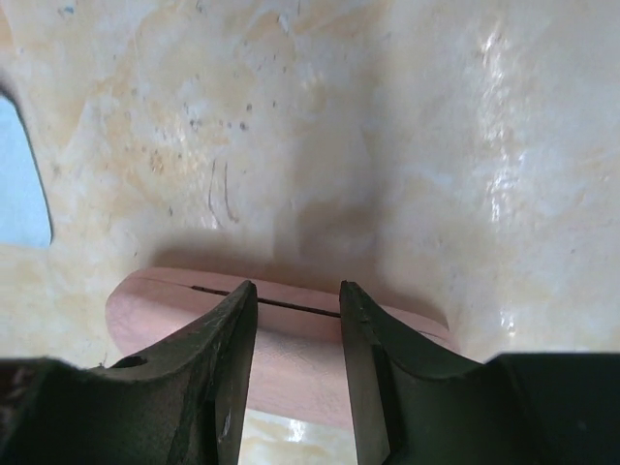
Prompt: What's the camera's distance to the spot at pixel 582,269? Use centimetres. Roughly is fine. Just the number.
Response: 15

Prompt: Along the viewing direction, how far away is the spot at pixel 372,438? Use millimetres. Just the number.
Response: 81

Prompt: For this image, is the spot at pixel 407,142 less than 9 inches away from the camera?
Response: Yes

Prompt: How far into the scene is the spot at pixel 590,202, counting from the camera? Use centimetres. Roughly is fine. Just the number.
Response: 14

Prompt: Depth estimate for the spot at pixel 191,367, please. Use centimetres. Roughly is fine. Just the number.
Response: 7

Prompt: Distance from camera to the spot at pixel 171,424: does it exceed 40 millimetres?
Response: Yes

